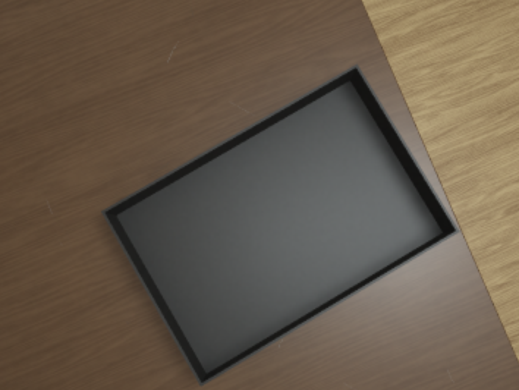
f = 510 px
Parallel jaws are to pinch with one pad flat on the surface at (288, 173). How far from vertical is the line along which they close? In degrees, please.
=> Approx. 0 deg.
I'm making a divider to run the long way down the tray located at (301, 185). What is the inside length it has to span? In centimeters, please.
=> Approx. 32.8 centimetres.
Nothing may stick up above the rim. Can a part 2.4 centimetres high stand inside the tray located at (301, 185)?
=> Yes.
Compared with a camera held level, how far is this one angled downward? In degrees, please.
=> Approx. 83 deg.
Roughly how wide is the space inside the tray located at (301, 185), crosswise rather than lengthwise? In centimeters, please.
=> Approx. 21.7 centimetres.
